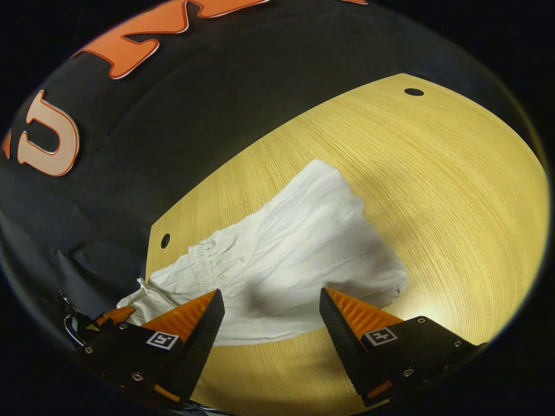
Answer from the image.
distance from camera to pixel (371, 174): 0.277 meters.
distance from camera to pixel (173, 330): 0.077 meters.
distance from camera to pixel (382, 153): 0.283 meters.
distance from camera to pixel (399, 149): 0.265 meters.
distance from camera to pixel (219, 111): 0.393 meters.
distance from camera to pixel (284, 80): 0.366 meters.
